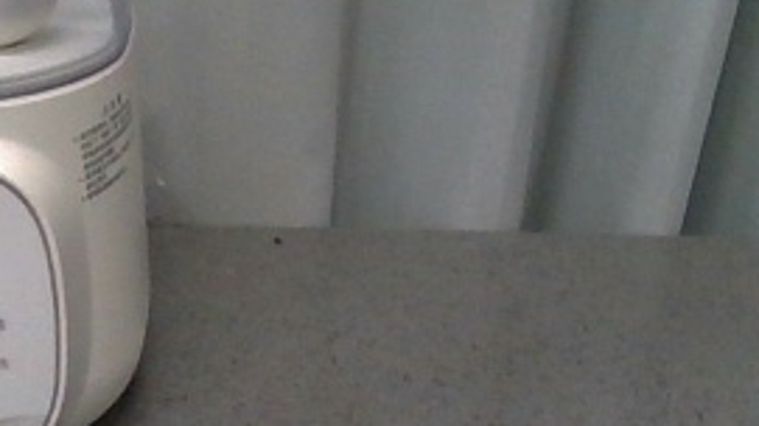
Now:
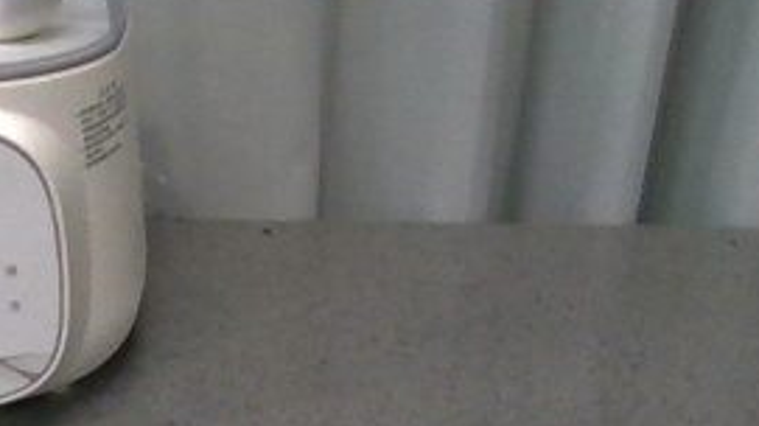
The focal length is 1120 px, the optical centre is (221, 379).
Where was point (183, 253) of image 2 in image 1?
[185, 268]
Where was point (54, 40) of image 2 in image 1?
[48, 48]
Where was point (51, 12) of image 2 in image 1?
[45, 12]
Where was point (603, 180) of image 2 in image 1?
[646, 184]
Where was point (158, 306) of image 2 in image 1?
[160, 335]
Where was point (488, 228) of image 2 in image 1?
[521, 238]
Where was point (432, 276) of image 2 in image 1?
[465, 297]
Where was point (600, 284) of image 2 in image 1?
[651, 308]
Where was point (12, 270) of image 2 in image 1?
out of view
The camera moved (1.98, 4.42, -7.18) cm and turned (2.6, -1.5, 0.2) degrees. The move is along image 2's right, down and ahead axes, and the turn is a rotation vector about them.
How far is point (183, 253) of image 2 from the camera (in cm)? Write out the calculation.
Same point in image 1: (185, 268)
Lens distortion: small
Corrected for the turn = (185, 268) rotated by (-2.6, 1.5, -0.2) degrees = (214, 319)
Shift in y = 319 − 253 = 66 px
Pixels from centre = 319 − 379 = -60 px
Depth = (focal length × move down − pixels from centre × move ahead) / shift = (1120 × 4.42 − (-60) × (-7.18)) / 66 = (4950.4 − 430.8) / 66 = 4519.6 / 66 = 68.5 cm
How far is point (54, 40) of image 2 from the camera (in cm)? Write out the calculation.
Same point in image 1: (48, 48)
Lens distortion: small
Corrected for the turn = (48, 48) rotated by (-2.6, 1.5, -0.2) degrees = (79, 104)
Shift in y = 104 − 40 = 64 px
Pixels from centre = 104 − 379 = -275 px
Depth = (focal length × move down − pixels from centre × move ahead) / shift = (1120 × 4.42 − (-275) × (-7.18)) / 64 = (4950.4 − 1974.5) / 64 = 2975.9 / 64 = 46.5 cm
